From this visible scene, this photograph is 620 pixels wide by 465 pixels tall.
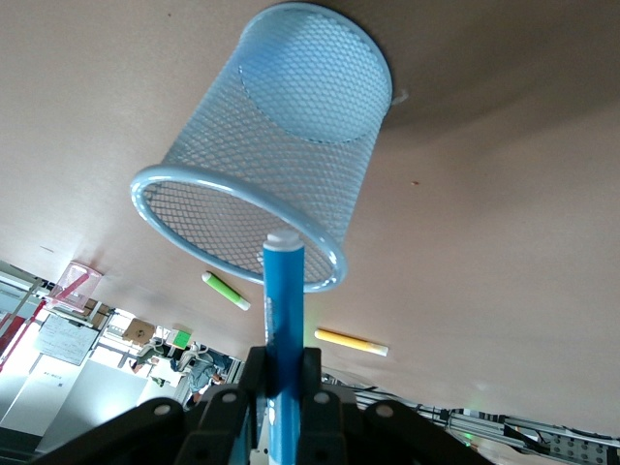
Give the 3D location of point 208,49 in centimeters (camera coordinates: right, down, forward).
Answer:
(-5.4, -9.7, 19.6)

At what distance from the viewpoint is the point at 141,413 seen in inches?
4.25

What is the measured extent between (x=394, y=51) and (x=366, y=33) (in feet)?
0.049

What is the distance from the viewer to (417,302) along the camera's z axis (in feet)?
1.355

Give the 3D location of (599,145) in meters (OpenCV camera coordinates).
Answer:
(0.132, -0.041, 0.170)

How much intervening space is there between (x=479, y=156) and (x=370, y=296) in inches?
10.62

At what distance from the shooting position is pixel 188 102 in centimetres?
23.8

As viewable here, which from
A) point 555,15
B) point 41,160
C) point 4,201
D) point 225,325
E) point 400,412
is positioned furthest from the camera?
point 225,325

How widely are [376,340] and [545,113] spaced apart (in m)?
0.506

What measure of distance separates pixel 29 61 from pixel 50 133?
0.325 feet

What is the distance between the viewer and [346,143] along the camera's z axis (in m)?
0.144

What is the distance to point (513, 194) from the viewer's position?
0.709 feet

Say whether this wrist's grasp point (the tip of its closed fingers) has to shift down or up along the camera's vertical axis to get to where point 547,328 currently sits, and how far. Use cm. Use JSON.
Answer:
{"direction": "down", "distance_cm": 3.3}

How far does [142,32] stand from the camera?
20.0cm

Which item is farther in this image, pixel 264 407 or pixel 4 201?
pixel 4 201

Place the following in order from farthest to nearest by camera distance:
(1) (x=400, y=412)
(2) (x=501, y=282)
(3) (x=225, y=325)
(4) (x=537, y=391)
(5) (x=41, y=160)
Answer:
(3) (x=225, y=325) > (4) (x=537, y=391) > (5) (x=41, y=160) > (2) (x=501, y=282) > (1) (x=400, y=412)

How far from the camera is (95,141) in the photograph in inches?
12.84

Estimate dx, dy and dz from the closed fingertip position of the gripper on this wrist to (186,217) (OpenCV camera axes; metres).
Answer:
(-0.048, -0.067, 0.011)

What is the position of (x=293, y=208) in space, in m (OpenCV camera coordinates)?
(-0.006, -0.008, 0.119)

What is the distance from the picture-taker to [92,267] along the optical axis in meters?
0.903

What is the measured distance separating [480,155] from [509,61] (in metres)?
0.057

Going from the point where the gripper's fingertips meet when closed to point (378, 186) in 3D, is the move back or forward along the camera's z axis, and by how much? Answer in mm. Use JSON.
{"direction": "forward", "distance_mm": 88}

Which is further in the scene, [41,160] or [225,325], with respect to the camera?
[225,325]

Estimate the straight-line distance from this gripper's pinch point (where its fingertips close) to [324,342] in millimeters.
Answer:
640

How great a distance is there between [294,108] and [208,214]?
0.074 m

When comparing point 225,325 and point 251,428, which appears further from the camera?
point 225,325

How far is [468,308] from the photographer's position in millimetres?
381
